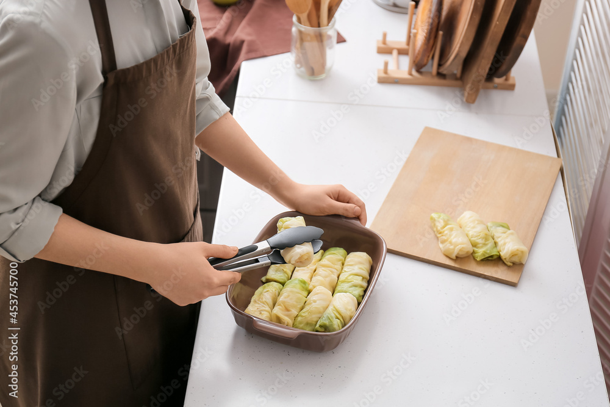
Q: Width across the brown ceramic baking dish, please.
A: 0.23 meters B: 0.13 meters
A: A
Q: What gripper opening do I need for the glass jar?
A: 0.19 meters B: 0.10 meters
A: B
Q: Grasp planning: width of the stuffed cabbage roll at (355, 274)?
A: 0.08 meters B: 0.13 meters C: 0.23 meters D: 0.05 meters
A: D
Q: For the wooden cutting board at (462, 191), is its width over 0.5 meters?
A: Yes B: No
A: B
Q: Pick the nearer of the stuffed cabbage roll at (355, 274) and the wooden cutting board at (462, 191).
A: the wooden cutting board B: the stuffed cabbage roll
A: B
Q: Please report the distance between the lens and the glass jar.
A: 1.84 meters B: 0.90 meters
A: A
